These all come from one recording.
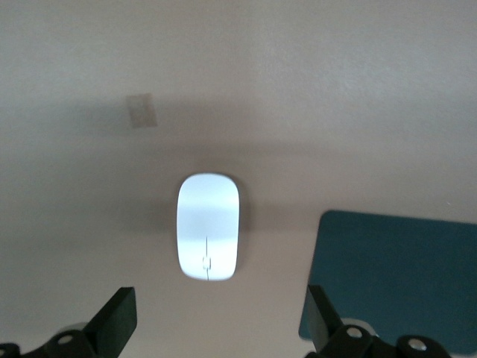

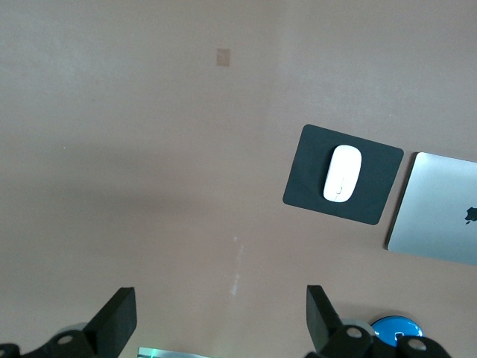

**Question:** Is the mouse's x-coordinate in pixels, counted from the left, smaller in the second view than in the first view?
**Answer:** no

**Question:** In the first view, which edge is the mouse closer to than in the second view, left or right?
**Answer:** left

